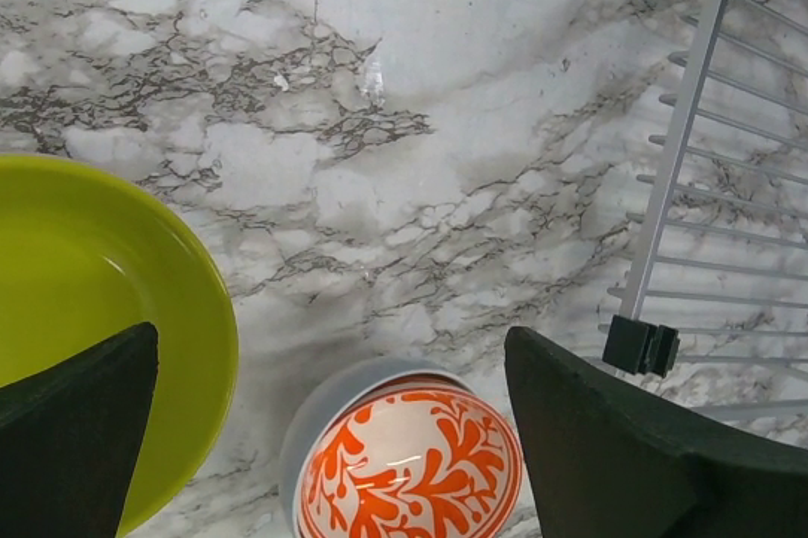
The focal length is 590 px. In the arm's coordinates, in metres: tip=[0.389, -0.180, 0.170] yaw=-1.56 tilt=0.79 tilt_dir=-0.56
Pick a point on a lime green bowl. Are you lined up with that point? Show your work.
Lime green bowl: at (15, 261)
Spot straight below the gripper: (190, 238)
Gap right in the image ~ -0.071 m
Gap up in the image ~ 0.011 m, after correcting for the viewing angle (in raw pixels, the point is below the landing spot)
Image right, in the arm's axes = (cos(yaw), sin(yaw)) = (cos(-1.56), sin(-1.56)) = (0.011, -1.000)
Image up, in the arm's axes = (-sin(yaw), cos(yaw)) = (1.000, 0.011)
Move = gap right * image right + gap up * image up = -0.071 * (0.011, -1.000) + 0.011 * (1.000, 0.011) = (0.010, 0.071) m
Target = tip + move = (0.389, -0.180) + (0.010, 0.071) = (0.399, -0.109) m
Length of the move = sqrt(0.010**2 + 0.071**2) = 0.072 m
Lined up (within 0.02 m)? 0.072 >= 0.02, so no
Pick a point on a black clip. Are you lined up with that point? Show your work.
Black clip: at (641, 347)
Spot straight below the gripper: (190, 238)
Gap right in the image ~ 0.230 m
Gap up in the image ~ -0.069 m
Image right, in the arm's axes = (cos(yaw), sin(yaw)) = (cos(-1.56), sin(-1.56)) = (0.011, -1.000)
Image up, in the arm's axes = (-sin(yaw), cos(yaw)) = (1.000, 0.011)
Move = gap right * image right + gap up * image up = 0.230 * (0.011, -1.000) + (-0.069) * (1.000, 0.011) = (-0.066, -0.231) m
Target = tip + move = (0.389, -0.180) + (-0.066, -0.231) = (0.323, -0.411) m
Length of the move = sqrt((-0.066)**2 + (-0.231)**2) = 0.240 m
Lined up (within 0.02 m)? 0.240 >= 0.02, so no
